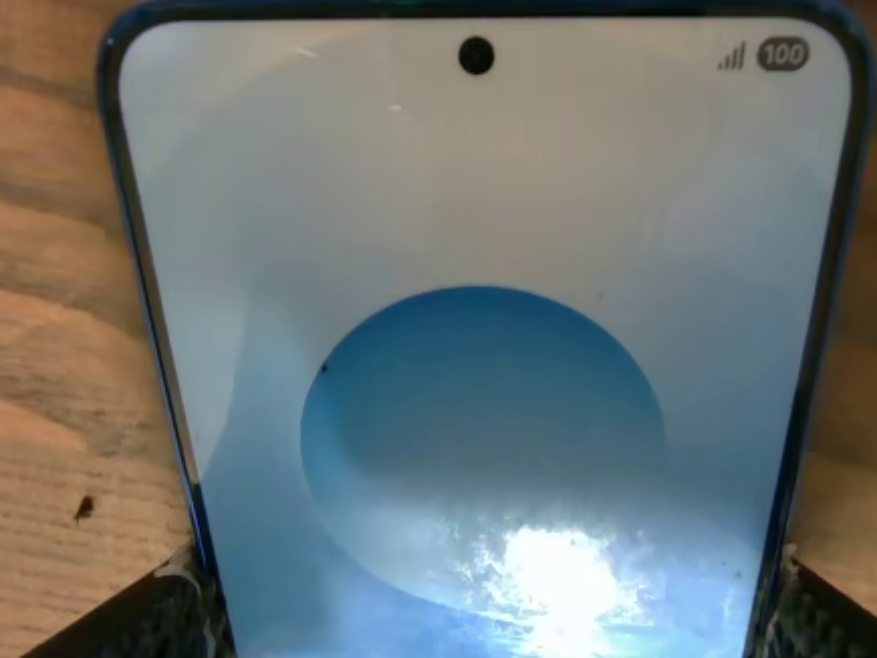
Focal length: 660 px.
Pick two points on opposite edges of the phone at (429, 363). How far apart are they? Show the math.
Actual span ≈ 7.8 cm
Opposite edges: (158, 363), (817, 363)
Span in the image = 817 - 158 = 659 px
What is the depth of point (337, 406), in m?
0.078
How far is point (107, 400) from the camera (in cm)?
8.5
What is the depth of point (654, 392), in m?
0.076
